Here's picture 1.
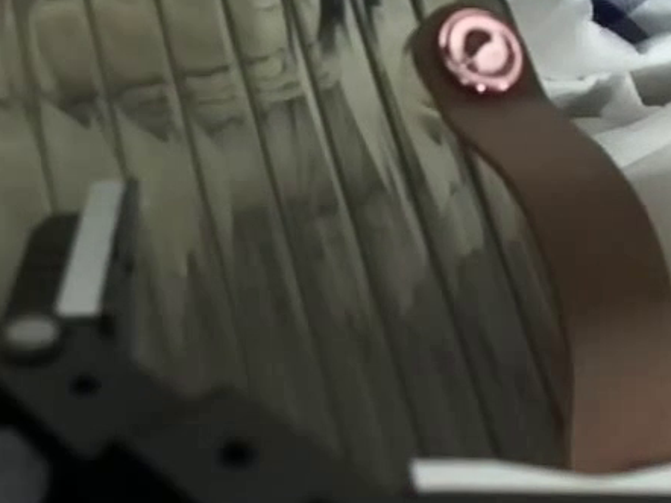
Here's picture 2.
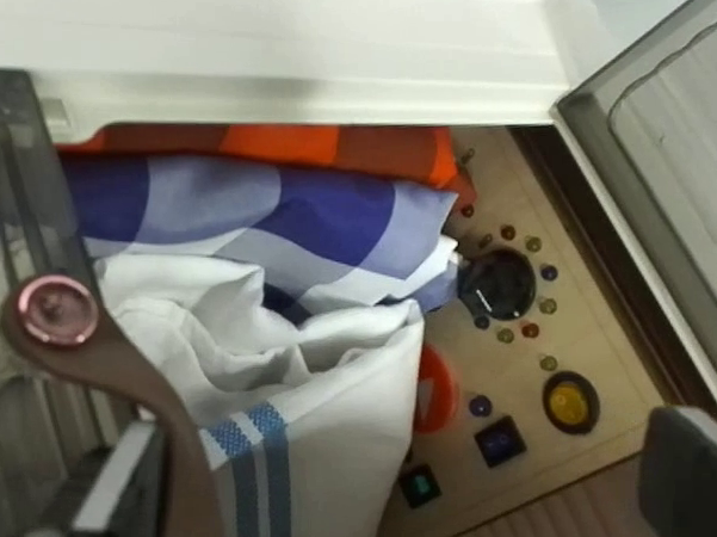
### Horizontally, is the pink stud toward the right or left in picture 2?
left

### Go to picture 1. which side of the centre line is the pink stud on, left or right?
right

